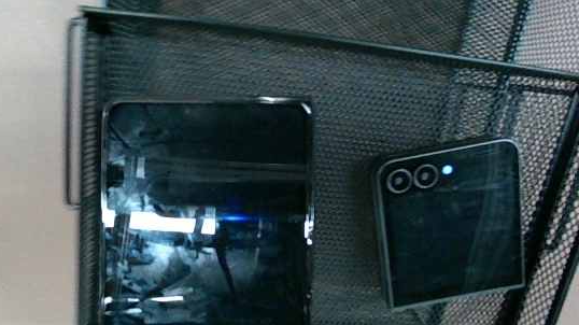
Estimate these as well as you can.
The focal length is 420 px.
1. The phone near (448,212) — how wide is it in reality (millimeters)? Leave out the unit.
74
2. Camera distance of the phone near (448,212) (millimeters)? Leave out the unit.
209
